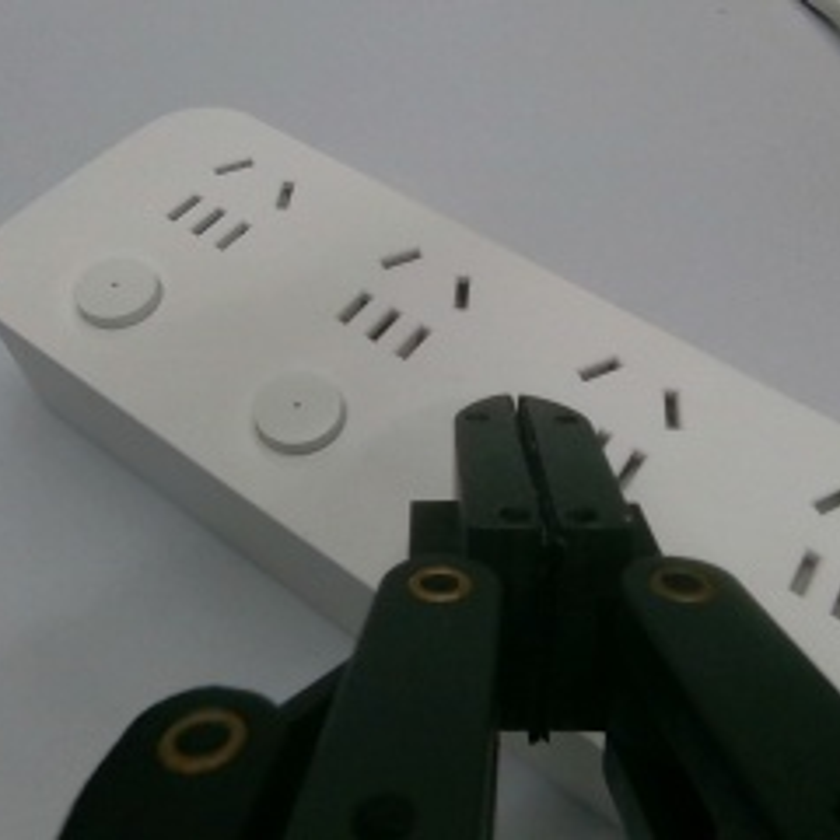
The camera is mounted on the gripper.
(1) Can I get the width of the round button? Tell me briefly.
Solution: 14 millimeters, roughly.
(2) The round button is how far from the camera? Tell me briefly.
Solution: Maybe 121 millimeters.
(3) What's the z-distance of the power strip from the camera? Tell me briefly.
Solution: The camera is 130 millimeters from the power strip.
